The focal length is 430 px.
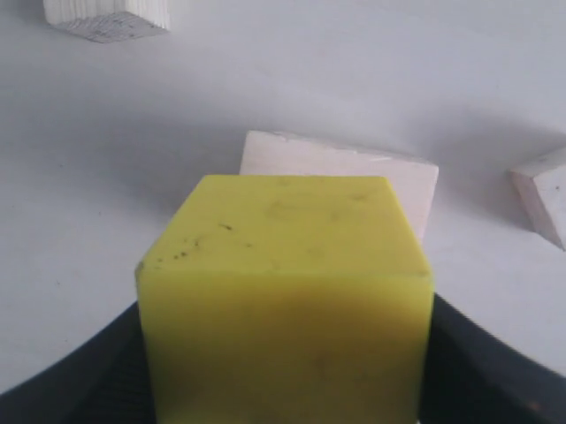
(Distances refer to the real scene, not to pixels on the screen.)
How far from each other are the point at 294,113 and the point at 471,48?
104mm

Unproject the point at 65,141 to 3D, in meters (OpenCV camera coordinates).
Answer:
(-0.148, -0.037, 0.301)

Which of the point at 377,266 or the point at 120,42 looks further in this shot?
the point at 120,42

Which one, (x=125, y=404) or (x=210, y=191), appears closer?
(x=125, y=404)

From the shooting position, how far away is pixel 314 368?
0.250 feet

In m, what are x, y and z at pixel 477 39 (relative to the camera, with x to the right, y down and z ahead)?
(0.106, -0.084, 0.238)

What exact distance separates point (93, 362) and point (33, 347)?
307mm

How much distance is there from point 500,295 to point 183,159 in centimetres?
20.8

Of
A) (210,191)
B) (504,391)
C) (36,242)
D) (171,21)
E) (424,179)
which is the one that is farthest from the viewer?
(36,242)

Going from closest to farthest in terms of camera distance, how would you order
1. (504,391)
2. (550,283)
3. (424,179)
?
(504,391) → (424,179) → (550,283)

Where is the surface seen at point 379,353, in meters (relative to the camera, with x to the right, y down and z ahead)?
(0.019, 0.031, 0.085)

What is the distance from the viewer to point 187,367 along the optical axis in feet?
0.29

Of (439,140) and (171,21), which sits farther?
(171,21)

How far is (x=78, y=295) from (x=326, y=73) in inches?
9.10

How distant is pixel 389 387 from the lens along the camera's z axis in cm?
8.7

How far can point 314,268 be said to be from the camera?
8.1cm

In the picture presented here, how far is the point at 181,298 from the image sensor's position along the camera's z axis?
0.08 m

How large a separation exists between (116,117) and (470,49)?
22.0 cm

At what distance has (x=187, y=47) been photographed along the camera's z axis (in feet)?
0.90

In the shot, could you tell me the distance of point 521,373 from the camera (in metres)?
0.07

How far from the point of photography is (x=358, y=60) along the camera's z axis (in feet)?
0.83

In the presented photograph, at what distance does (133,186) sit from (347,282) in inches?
9.56

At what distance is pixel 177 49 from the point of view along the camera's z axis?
27.5cm
